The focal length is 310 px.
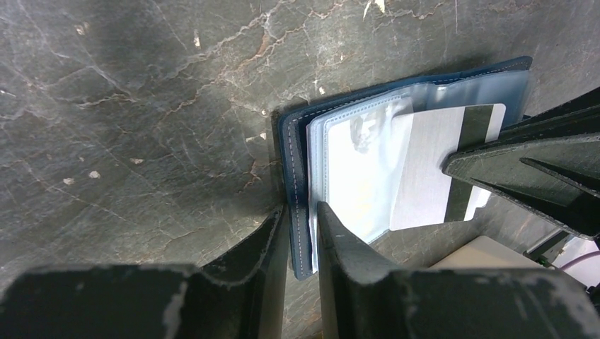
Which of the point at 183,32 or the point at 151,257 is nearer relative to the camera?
the point at 183,32

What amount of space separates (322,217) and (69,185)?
87 millimetres

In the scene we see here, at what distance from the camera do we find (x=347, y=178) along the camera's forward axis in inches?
5.81

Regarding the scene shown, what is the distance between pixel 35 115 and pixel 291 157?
8.5 cm

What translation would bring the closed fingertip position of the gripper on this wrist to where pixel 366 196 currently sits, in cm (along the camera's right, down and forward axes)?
(3.4, -0.5, 1.3)

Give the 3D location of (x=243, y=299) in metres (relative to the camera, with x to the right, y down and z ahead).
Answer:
(-0.009, 0.019, 0.045)

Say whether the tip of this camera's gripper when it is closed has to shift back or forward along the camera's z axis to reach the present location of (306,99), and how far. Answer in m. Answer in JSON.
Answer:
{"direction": "back", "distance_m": 0.021}

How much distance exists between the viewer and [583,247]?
1.797 feet

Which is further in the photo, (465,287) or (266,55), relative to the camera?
(266,55)

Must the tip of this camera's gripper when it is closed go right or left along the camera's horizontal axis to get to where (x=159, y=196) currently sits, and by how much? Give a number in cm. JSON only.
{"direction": "left", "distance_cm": 5.3}

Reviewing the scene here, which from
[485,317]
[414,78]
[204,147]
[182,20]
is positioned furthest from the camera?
[414,78]

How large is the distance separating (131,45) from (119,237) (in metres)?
0.070

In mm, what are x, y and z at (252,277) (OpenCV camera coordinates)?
(-11, 22, 63)

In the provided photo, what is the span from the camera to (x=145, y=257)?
125 millimetres

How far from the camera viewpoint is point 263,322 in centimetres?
6.4

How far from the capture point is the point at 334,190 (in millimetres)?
147

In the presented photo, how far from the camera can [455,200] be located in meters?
0.185

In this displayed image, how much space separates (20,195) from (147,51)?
5.9 cm

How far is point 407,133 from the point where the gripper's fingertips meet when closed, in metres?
0.066

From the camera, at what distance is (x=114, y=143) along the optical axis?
3.91 inches

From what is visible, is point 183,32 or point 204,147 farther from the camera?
point 204,147

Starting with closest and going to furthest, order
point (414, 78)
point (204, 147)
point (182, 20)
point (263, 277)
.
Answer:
point (263, 277)
point (182, 20)
point (204, 147)
point (414, 78)

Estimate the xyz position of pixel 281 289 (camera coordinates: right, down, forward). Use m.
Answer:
(-0.008, 0.042, 0.106)

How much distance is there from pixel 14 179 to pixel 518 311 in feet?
0.407

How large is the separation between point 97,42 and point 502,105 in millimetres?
172

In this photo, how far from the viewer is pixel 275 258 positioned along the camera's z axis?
88mm

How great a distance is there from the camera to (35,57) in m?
0.080
